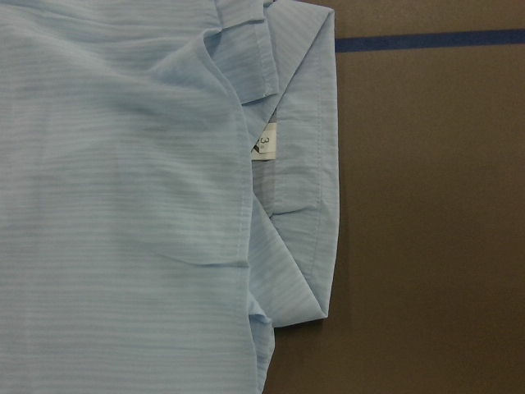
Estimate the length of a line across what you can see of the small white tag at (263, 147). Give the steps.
Physical span ≈ 2.0 cm
Opposite edges: (263, 130), (263, 159)
Span in the image = 159 − 130 = 29 px
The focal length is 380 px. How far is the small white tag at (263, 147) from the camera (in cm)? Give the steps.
Depth = focal length × physical span ÷ span in the image = 380 × 2.0 ÷ 29 = 26.2 cm
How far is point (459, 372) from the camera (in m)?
0.226
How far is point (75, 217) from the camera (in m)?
0.264
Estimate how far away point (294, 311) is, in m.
0.235
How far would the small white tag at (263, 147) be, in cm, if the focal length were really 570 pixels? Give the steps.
Depth = focal length × physical span ÷ span in the image = 570 × 2.0 ÷ 29 = 39.3 cm
